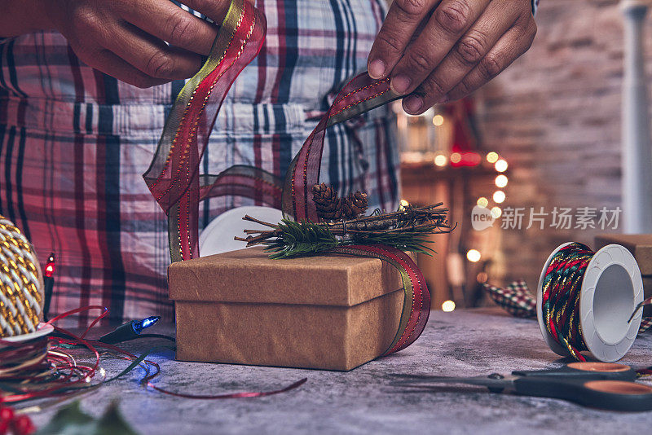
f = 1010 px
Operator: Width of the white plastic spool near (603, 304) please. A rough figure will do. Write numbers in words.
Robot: Three inches
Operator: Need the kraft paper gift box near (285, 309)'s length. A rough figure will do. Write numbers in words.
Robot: Five inches
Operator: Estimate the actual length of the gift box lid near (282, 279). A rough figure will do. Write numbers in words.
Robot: Five inches
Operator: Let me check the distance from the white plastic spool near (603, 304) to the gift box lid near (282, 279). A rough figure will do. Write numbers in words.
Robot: Eight inches
